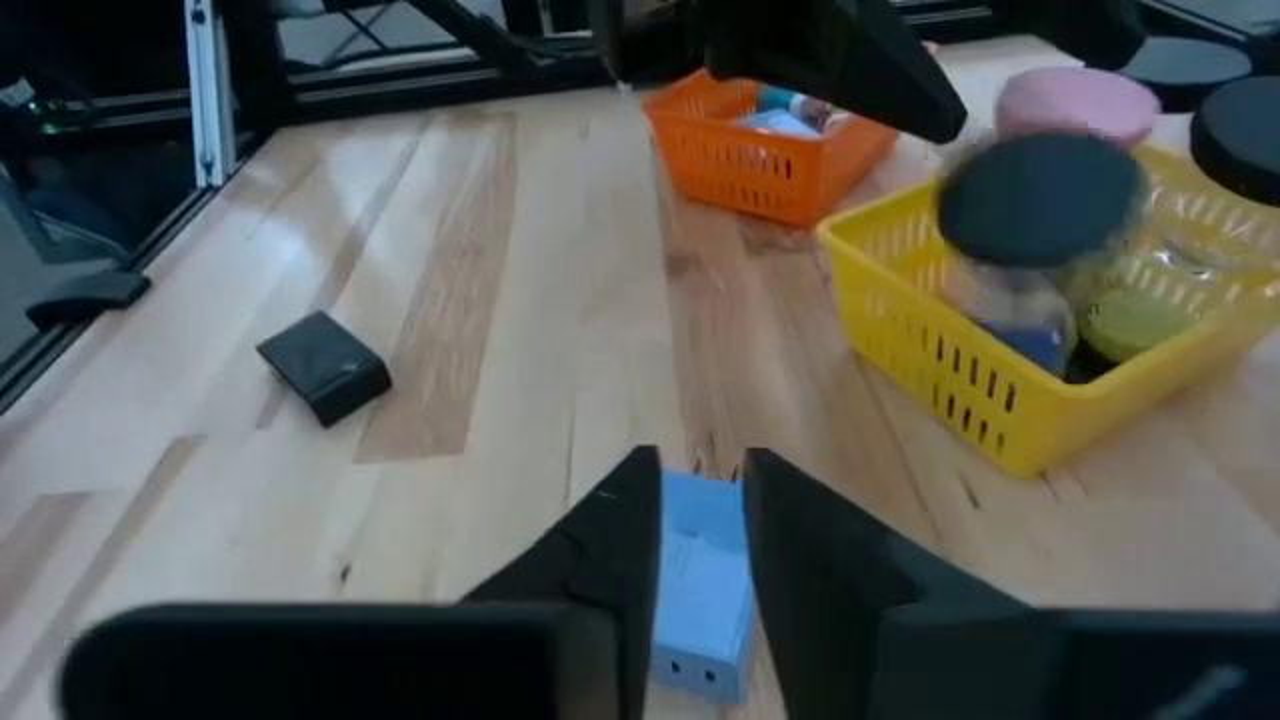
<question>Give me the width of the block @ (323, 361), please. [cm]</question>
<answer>Looks like 3.4cm.</answer>
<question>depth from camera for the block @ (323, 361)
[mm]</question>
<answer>Estimated at 284mm.</answer>
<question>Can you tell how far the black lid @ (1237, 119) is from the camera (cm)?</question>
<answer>Approximately 17.5cm.</answer>
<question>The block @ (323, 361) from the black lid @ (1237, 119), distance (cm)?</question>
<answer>I'd say 32.7cm.</answer>
